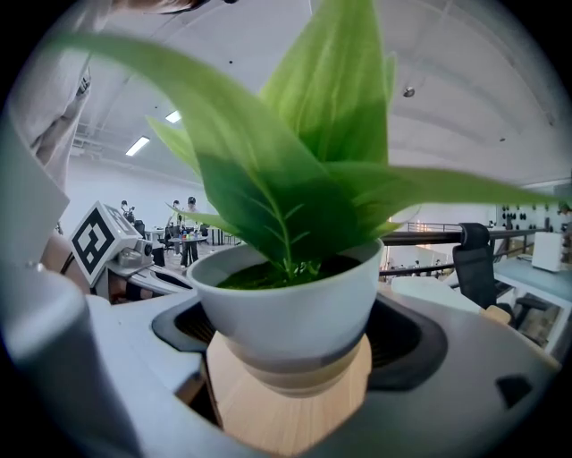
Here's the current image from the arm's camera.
- closest to cam between the spot at <399, 236> and the spot at <409, 292>? Answer in a sentence.
- Weighing the spot at <399, 236> against the spot at <409, 292> for camera distance, the nearer is the spot at <409, 292>.
- Give the 3D distance separating the spot at <234, 263> and the spot at <399, 236>. Roughly is fine. Answer in a sentence.
- The 3D distance between the spot at <234, 263> and the spot at <399, 236> comes to 828 mm.
- Calculate the distance from the spot at <409, 292> to the spot at <182, 268>. Roughly is fine. Reply in plain English.
- Straight-line distance, the spot at <409, 292> to the spot at <182, 268>: 3737 mm.
- how far away is the spot at <182, 268> from the camera in this shot
Roughly is fine. Answer in a sentence.
- Along the camera's viewing axis, the spot at <182, 268> is 2552 mm out.
- In this picture, how far from the camera is the spot at <234, 263>? Roughly is fine. Answer in a sentence.
- The spot at <234, 263> is at a depth of 124 mm.
- is the spot at <241, 258> closer than 60 mm to the camera
Write 1 for yes and 0 for no.
- 0
